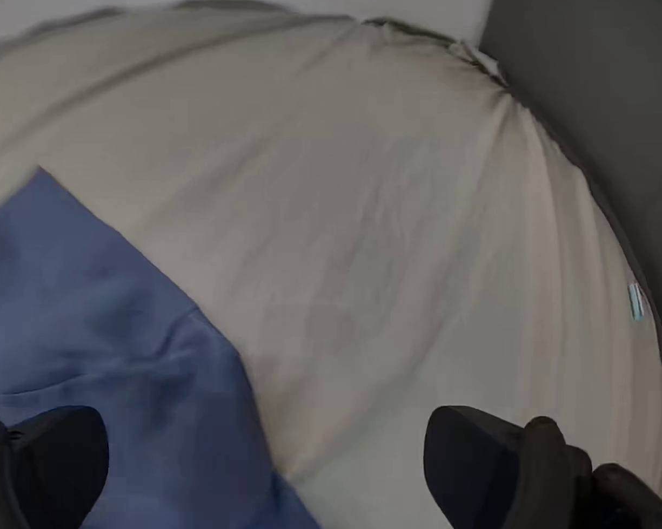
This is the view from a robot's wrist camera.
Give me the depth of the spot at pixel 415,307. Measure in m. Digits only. 0.185
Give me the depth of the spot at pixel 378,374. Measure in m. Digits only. 0.156
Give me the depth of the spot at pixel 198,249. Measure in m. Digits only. 0.172
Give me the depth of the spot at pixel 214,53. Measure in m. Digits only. 0.356
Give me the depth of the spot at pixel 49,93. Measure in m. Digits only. 0.251
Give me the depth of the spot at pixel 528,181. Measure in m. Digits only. 0.317
